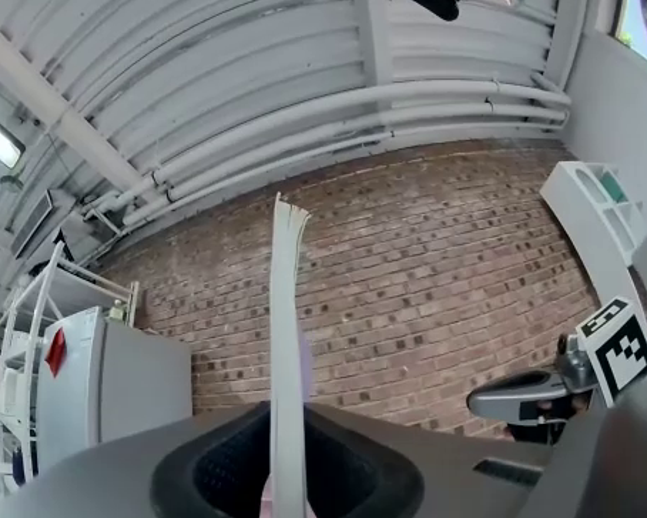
Is point (100, 264) farther from the camera than point (107, 136)? Write 1 for yes and 0 for no.
=> 1
Is point (255, 251) farther from the camera than point (245, 386)? Write 1 for yes and 0 for no.
=> 1
Is point (101, 407) farther from the camera than point (195, 337)? Write 1 for yes and 0 for no.
=> 0
Report the depth value at point (408, 296). [centimeters] Round it. Tell me briefly.
=> Close to 98 cm.
